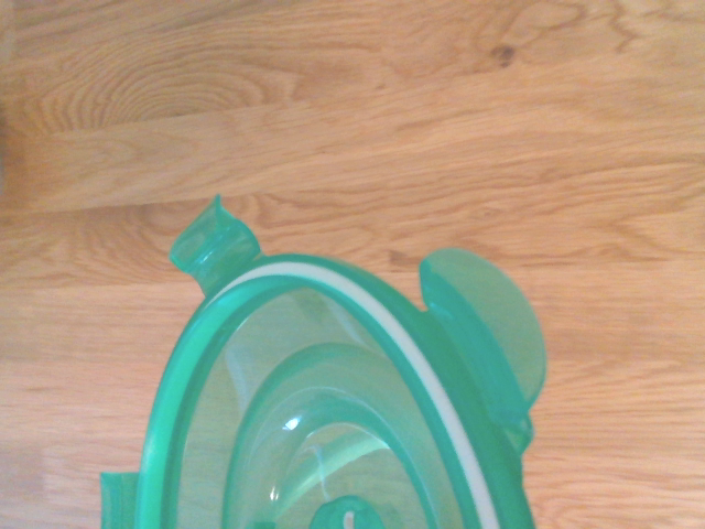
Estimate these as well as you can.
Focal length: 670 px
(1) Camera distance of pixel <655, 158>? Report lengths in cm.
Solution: 31.6 cm
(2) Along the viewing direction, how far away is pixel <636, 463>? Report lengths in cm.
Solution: 33.9 cm
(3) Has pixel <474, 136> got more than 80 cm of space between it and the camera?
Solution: no
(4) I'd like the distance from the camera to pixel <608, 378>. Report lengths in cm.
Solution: 33.8 cm
